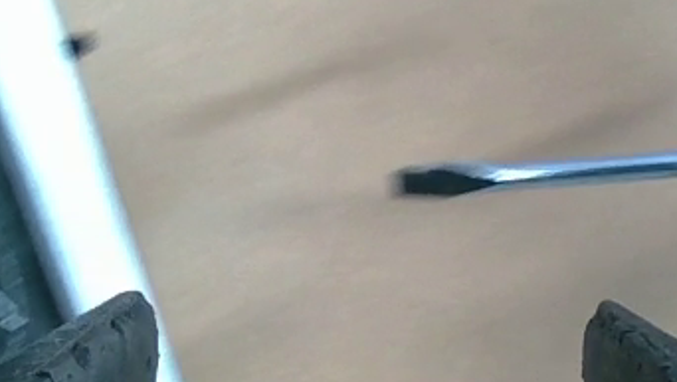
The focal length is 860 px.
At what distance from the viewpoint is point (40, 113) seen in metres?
0.19

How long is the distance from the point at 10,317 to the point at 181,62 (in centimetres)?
7.2

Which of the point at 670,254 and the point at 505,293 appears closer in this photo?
the point at 505,293

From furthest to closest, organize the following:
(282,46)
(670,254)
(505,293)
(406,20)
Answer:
1. (670,254)
2. (505,293)
3. (406,20)
4. (282,46)

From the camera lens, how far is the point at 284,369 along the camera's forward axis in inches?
9.16

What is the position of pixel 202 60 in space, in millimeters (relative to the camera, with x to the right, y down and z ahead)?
(-33, -32, 212)

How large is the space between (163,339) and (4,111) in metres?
0.07

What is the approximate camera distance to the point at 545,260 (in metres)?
0.29

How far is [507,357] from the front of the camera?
281mm

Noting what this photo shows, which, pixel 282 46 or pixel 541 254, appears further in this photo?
pixel 541 254

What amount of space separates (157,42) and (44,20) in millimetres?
26

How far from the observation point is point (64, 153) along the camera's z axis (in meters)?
0.20

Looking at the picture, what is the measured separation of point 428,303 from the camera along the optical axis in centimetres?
25.9

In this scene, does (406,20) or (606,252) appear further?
(606,252)

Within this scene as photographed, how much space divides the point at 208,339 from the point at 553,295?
128mm

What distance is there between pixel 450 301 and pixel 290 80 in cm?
8.8

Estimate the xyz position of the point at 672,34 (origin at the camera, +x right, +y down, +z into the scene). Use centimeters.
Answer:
(12.5, -5.8, 31.4)

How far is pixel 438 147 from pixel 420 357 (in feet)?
0.21

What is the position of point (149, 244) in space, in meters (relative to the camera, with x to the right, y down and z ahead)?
(-0.045, 0.013, 0.209)

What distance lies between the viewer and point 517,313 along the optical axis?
28.2 centimetres

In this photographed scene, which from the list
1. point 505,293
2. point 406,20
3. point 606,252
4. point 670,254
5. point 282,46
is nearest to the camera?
point 282,46

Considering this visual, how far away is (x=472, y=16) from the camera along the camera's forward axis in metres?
0.26

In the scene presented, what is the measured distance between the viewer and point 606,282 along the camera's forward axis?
306mm
